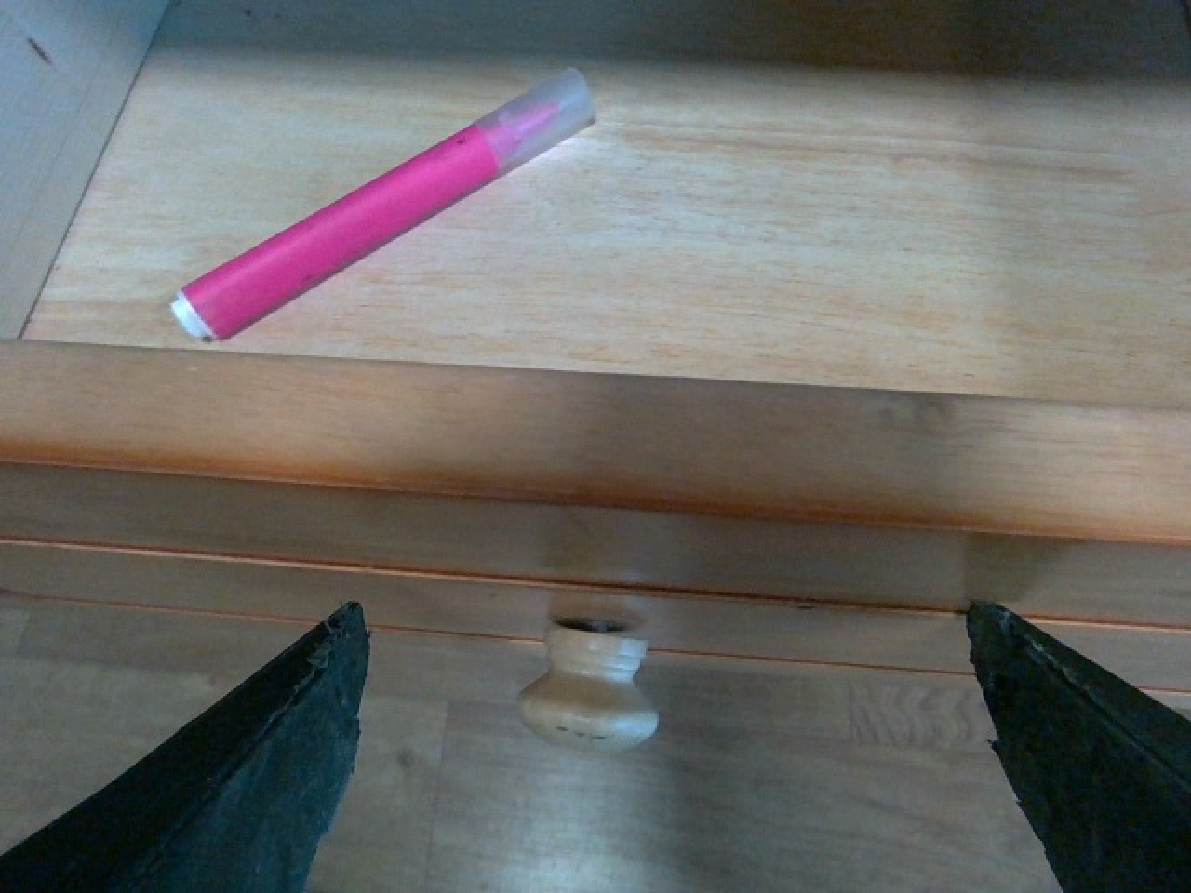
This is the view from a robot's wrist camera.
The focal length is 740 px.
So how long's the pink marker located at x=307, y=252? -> 12.6 centimetres.
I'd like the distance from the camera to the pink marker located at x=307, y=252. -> Maybe 19.1 centimetres.
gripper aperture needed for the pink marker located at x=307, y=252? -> Around 1.5 centimetres across.
